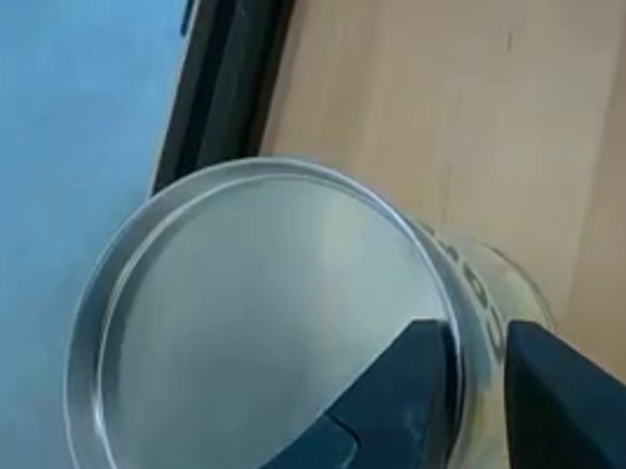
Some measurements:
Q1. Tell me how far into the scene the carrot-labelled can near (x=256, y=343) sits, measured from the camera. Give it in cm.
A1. 12.3 centimetres

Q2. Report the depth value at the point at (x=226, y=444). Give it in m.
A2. 0.124 metres

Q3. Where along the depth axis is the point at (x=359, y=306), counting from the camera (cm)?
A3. 11.6 centimetres

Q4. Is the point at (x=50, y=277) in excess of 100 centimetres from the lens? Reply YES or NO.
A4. YES

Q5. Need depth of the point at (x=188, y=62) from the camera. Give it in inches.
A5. 8.9 inches

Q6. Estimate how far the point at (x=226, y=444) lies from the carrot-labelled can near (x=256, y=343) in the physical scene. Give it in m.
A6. 0.017 metres

